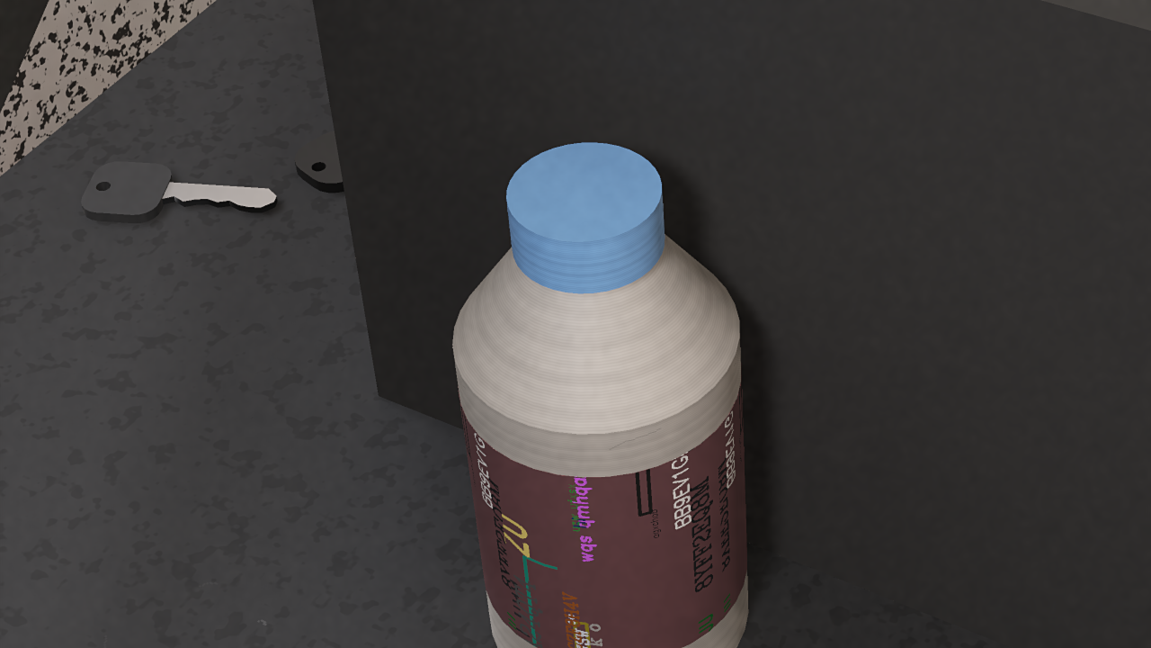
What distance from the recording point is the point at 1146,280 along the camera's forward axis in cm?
46.1

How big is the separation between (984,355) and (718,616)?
0.086m

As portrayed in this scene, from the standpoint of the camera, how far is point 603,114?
512 millimetres

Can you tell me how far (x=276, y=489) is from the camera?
59.8cm

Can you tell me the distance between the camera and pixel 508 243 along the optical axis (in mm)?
555

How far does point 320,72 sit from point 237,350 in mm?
117

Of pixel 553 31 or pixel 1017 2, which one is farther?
pixel 553 31

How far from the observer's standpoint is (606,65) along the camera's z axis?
503 millimetres

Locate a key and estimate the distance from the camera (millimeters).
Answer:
(156, 189), 680 millimeters

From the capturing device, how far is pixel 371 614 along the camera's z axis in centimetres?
56.7

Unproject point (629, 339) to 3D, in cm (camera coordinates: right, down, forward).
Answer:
(1.0, 0.3, 48.4)

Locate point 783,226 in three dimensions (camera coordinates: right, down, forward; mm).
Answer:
(42, -20, 504)

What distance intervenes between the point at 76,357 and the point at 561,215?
0.204 meters

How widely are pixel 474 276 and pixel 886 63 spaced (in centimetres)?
13.8

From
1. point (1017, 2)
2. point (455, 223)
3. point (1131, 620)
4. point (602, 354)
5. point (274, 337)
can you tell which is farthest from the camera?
point (274, 337)

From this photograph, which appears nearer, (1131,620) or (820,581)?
(1131,620)

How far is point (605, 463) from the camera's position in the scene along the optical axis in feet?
1.610

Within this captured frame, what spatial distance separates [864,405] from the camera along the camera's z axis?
524mm
